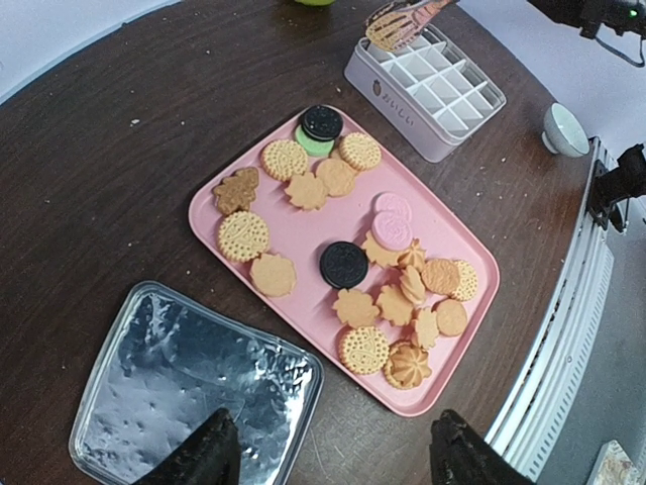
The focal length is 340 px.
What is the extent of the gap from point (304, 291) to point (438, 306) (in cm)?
14.3

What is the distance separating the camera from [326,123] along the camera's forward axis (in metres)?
0.355

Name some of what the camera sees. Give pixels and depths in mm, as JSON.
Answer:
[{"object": "tan cookie", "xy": [360, 151], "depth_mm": 358}, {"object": "pink tray", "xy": [304, 244], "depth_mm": 325}]

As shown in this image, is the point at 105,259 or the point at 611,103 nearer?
the point at 105,259

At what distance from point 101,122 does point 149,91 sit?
67 mm

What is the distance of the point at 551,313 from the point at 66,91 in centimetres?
70.2

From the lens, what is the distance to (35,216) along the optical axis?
250 millimetres

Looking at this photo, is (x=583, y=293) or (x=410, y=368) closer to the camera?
(x=410, y=368)

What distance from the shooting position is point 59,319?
0.235m

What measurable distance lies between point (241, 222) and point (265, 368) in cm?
13.2

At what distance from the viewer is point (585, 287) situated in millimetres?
452

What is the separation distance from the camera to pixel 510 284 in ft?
1.303

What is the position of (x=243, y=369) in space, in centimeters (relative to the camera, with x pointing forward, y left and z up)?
(27.5, 7.6, -10.0)

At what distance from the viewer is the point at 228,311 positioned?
0.288 meters

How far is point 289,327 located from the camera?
30.0 centimetres

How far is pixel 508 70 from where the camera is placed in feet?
1.900

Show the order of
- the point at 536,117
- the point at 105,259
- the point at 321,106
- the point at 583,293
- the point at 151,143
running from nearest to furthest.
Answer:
the point at 105,259 < the point at 151,143 < the point at 321,106 < the point at 583,293 < the point at 536,117

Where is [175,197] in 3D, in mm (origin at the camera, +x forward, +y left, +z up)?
(303, 152, 53)
